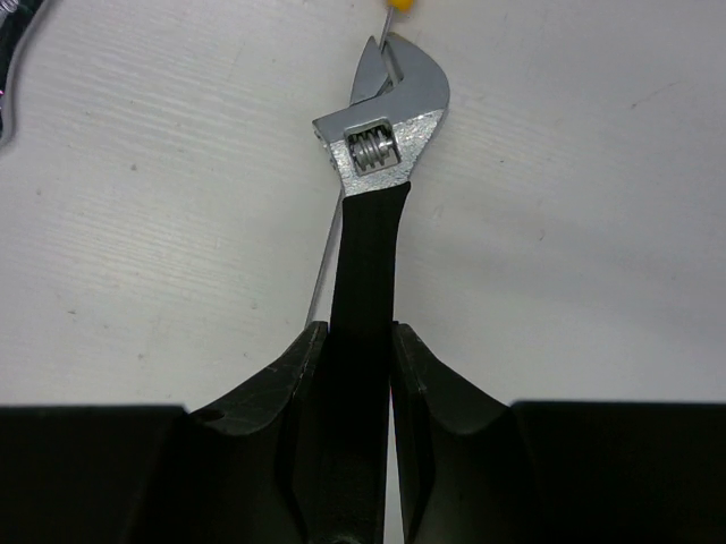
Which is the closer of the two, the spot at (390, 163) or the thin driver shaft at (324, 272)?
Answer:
the spot at (390, 163)
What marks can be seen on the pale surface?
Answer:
It has faint streaky lines and scattered small dark specks.
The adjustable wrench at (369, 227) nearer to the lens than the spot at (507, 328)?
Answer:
yes
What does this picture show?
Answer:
A black gripper is around the dark handle of an adjustable wrench, which lies across a thin metal rod on a pale surface, with part of another object at the upper left.
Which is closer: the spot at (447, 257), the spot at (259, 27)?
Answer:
the spot at (259, 27)
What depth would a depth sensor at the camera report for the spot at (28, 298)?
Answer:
about 19.2 cm
